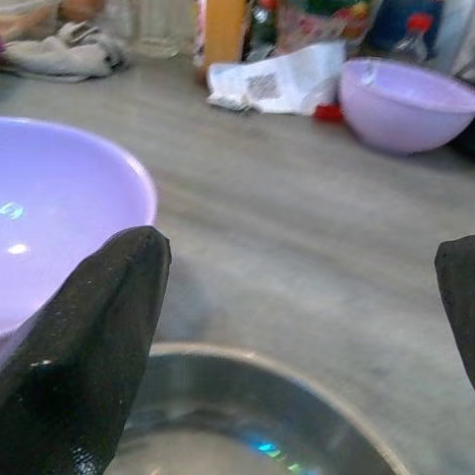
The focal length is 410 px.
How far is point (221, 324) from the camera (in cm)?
19.9
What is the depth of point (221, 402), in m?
0.142
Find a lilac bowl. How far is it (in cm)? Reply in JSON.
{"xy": [406, 109], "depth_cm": 36.0}
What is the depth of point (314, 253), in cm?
25.8
